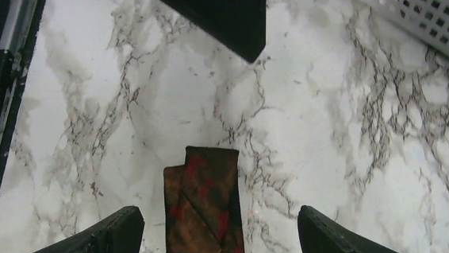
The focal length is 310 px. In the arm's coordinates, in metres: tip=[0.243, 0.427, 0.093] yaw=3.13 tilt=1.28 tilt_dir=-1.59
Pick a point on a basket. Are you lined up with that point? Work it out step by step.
Basket: pixel (439, 12)
Going straight down, the gripper lands at: (220, 233)
Gap right in the picture ≈ 0.172 m
Gap up in the picture ≈ 0.167 m
Picture right, in the arm's axes = (cos(yaw), sin(yaw)) = (cos(3.13), sin(3.13)) = (-1.000, 0.012)
Picture up, in the arm's axes = (-sin(yaw), cos(yaw)) = (-0.012, -1.000)
Move = gap right × picture right + gap up × picture up = 0.172 × (-1.000, 0.012) + 0.167 × (-0.012, -1.000) = (-0.174, -0.165) m
Target = tip + move = (0.243, 0.427) + (-0.174, -0.165) = (0.069, 0.262) m
Length of the move = √((-0.174)² + (-0.165)²) = 0.240 m
Lined up (within 0.02 m)? 0.240 ≥ 0.02, so no
